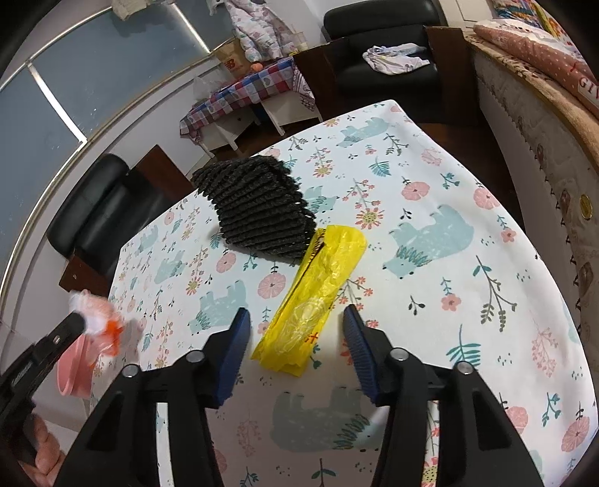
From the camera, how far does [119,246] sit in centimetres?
92.8

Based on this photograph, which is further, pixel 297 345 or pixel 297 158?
pixel 297 158

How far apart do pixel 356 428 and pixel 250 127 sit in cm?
236.0

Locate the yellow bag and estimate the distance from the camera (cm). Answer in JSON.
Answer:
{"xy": [318, 296], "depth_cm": 11.7}

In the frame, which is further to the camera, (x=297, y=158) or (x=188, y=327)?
(x=297, y=158)

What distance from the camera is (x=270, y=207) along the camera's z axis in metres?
0.146

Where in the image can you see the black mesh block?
(258, 210)

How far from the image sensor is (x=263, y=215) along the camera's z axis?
0.155m

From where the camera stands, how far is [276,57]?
4.174 ft

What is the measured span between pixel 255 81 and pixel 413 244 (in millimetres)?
1543

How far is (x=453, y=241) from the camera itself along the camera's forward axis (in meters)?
0.121

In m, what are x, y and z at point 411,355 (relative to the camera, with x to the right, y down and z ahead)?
(0.043, 0.038, 0.073)

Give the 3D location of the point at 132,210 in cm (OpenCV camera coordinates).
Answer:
(-103.2, -27.3, 115.5)

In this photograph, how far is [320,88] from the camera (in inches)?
40.97

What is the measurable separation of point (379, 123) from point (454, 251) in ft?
0.605

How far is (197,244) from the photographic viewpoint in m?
0.249

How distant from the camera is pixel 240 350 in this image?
0.100 metres

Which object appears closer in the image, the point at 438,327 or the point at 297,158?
the point at 438,327

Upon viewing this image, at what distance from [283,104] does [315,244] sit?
5.099 feet
